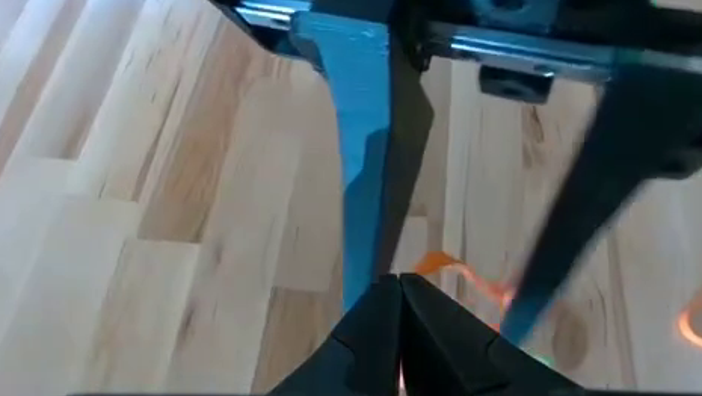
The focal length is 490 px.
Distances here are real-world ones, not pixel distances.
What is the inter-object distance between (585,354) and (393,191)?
165 millimetres

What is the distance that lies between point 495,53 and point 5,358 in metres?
0.27

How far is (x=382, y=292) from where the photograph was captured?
0.303ft

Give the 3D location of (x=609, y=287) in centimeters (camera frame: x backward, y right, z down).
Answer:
(-25.0, 13.4, 4.7)

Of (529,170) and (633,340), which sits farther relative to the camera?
(529,170)

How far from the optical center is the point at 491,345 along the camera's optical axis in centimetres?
7.0

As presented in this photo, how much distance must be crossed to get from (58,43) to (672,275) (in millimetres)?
411

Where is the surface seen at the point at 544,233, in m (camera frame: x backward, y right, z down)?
(-0.110, 0.044, 0.008)

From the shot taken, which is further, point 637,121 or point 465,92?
point 465,92

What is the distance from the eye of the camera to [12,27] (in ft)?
1.15

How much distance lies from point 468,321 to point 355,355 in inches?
0.89

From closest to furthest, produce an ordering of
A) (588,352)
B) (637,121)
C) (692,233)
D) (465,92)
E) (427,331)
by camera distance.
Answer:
1. (427,331)
2. (637,121)
3. (588,352)
4. (692,233)
5. (465,92)

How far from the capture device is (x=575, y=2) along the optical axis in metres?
0.11

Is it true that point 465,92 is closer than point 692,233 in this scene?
No

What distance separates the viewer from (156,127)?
1.008 feet

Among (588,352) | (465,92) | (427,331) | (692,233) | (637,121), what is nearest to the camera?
(427,331)

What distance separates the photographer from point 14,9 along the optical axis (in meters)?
0.36

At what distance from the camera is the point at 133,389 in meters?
0.24

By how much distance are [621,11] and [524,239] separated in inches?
6.78

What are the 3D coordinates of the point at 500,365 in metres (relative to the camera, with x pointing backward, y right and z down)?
(-0.064, 0.020, 0.022)

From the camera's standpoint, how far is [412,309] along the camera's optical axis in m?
0.09

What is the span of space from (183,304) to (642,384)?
0.759 feet

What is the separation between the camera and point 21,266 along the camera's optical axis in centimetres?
26.8
